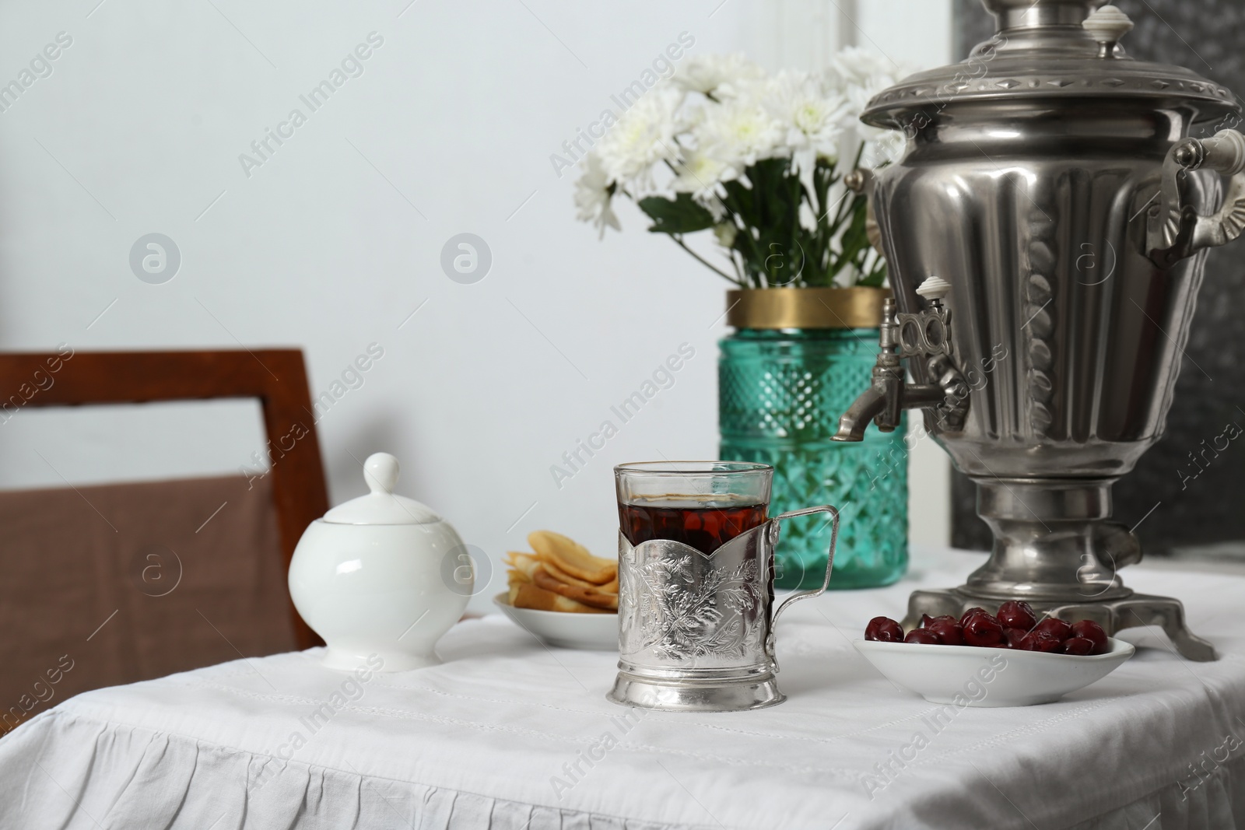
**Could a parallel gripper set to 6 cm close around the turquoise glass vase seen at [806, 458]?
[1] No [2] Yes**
1

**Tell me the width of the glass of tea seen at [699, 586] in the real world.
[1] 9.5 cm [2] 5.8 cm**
1

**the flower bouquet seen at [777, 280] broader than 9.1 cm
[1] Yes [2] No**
1

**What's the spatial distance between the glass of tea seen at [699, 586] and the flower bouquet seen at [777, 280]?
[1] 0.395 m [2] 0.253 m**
1

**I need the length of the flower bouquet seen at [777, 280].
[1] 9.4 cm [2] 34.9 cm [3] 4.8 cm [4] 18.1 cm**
2

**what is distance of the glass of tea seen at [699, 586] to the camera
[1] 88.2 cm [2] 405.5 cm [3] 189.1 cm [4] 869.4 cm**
1

